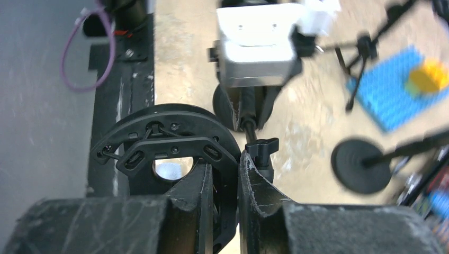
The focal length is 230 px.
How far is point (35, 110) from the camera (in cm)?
42.4
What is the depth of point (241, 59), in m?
0.129
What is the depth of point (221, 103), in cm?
41.4
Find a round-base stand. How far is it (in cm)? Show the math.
Location: (365, 180)
Edges: (343, 141), (377, 191)
Size in the image = √((377 − 343)² + (191 − 141)²) = 60 px
Actual size ≈ 10.3 cm
Distance from the camera = focal length × actual size ÷ size in the image = 230 × 10.3 ÷ 60 = 39.5 cm
